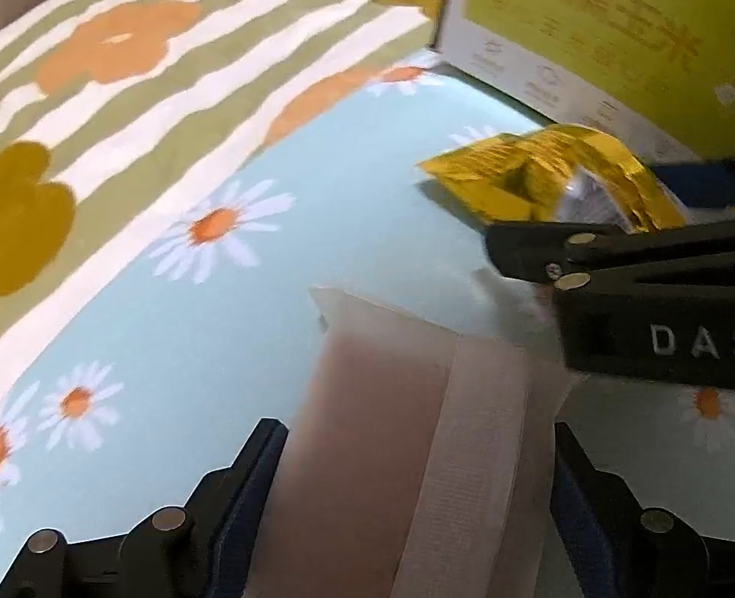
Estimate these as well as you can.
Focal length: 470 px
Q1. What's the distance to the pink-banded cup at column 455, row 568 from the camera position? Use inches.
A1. This image doesn't seem to have a pink-banded cup in it.

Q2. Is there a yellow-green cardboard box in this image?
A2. Yes.

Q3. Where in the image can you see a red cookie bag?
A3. I'd need a view that shows the red cookie bag, and this one doesn't.

